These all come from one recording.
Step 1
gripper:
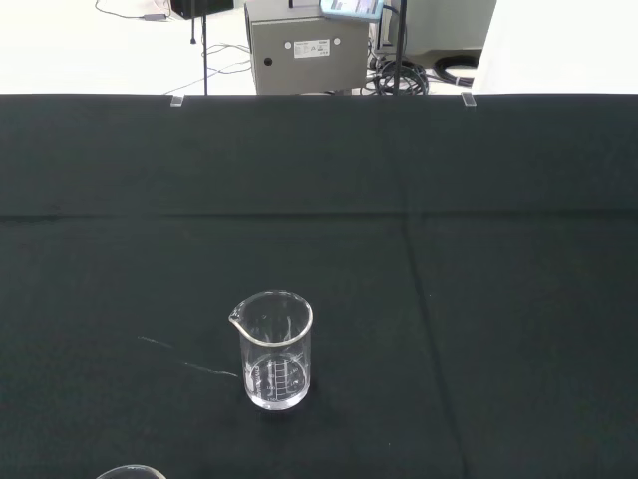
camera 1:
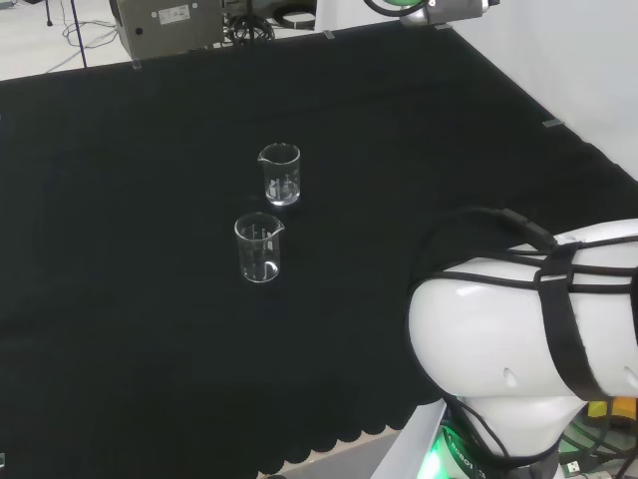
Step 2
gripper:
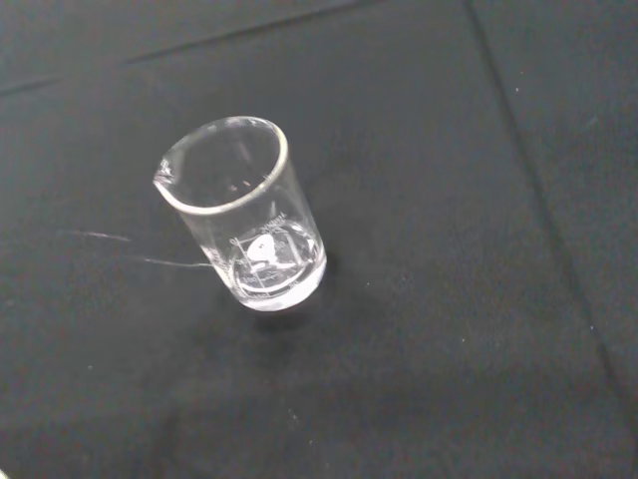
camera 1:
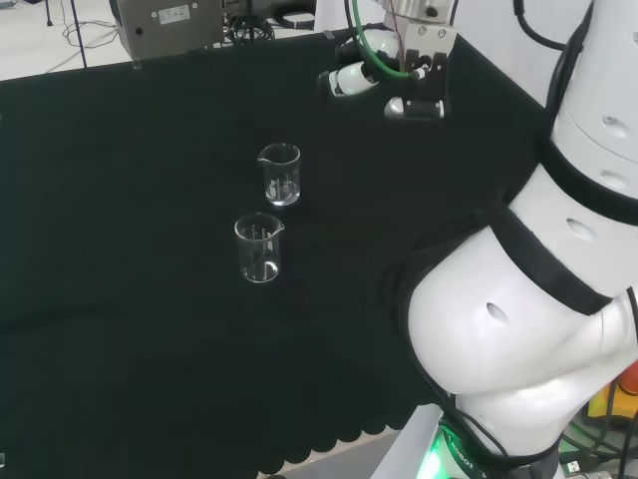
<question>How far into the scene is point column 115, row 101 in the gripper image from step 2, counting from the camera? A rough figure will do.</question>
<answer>Point column 115, row 101 in the gripper image from step 2 sits about 54 centimeters away.</answer>
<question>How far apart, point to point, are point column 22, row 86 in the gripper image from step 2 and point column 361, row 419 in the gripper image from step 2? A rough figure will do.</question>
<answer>roughly 48 centimeters</answer>
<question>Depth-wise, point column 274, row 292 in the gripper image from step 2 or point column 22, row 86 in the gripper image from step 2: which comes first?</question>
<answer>It looks like point column 274, row 292 in the gripper image from step 2 is nearer.</answer>
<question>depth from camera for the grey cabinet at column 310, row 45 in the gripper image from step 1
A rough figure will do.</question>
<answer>It's about 221 centimeters away.</answer>
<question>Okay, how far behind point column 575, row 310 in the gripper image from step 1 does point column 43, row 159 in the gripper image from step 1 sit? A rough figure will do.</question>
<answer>By about 20 centimeters.</answer>
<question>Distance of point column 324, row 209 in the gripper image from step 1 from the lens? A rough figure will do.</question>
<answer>Maybe 81 centimeters.</answer>
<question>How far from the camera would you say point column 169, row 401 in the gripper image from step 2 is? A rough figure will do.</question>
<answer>Depth: 34 centimeters.</answer>
